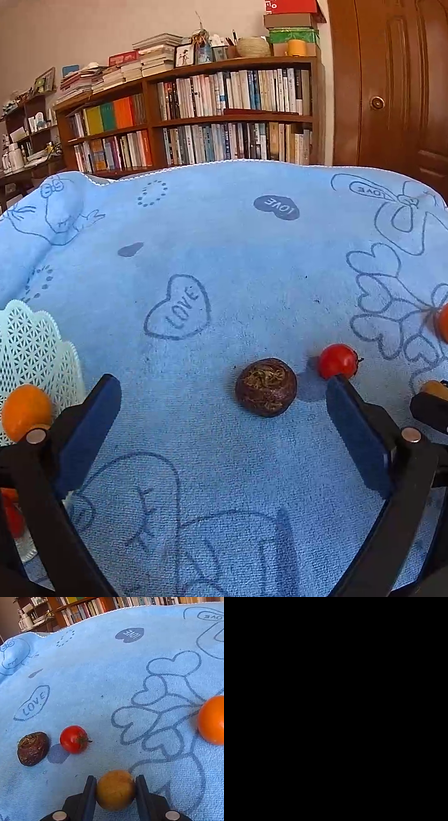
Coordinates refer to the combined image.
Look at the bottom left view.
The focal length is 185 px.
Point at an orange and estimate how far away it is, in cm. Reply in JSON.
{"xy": [219, 720], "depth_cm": 12.1}
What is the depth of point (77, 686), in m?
0.258
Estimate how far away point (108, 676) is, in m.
0.248
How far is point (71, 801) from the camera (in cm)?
9.0
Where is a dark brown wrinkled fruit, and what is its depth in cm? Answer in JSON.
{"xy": [33, 748], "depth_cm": 17.6}
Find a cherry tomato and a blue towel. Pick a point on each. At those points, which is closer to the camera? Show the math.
Cherry tomato: at (73, 739), depth ~ 16.5 cm
Blue towel: at (177, 641), depth ~ 26.1 cm
Compare the depths: 16.5 < 26.1
Closer to the camera: cherry tomato
